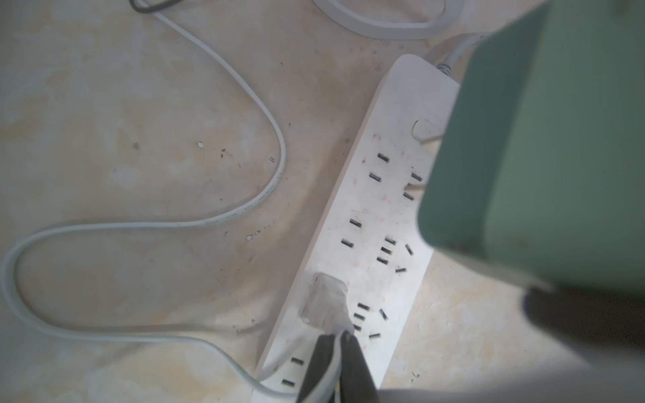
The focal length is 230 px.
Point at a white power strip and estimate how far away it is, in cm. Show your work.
Pixel: (368, 248)
Opposite edges: (323, 213), (429, 259)
Size in the image = sqrt((429 - 323)^2 + (259 - 213)^2) = 116 px
Real size: about 7.7 cm
Distance from the camera = focal length * real size / size in the image = 230 * 7.7 / 116 = 15.3 cm
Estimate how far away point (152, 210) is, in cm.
13.2
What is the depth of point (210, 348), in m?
0.14
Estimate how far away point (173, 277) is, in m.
0.14
